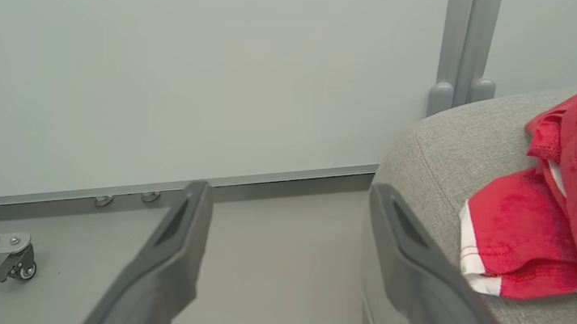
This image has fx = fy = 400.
Query: Is the spot at pixel [288, 149] less than 200 cm out from the lens?
Result: yes
Query: Check: the spot at pixel [114, 241] nearer than 30 cm to camera?
Result: no
Query: Which of the spot at pixel [397, 280] or the spot at pixel [240, 233] is the shorter distance from the camera?
Result: spot at pixel [397, 280]
Query: What's the range from the camera to the spot at pixel [260, 177]? (in centimeters) Digits only.
Result: 74.6
Query: Give an estimate of the distance between the spot at pixel [240, 233] and the spot at pixel [561, 269]. (in centimeters) Digits only.
Result: 57.1
